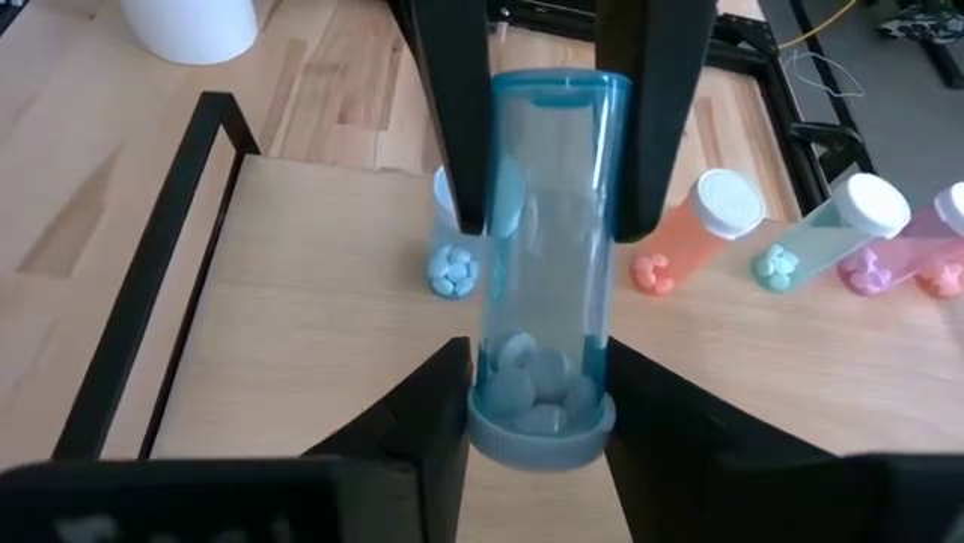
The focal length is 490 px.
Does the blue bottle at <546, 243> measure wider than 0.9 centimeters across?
yep
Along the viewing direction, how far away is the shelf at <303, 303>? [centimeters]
18.9 centimeters
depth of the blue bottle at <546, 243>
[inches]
3.2 inches
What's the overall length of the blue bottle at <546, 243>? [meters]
0.065 meters
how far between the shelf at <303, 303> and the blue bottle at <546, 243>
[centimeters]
13.6 centimeters
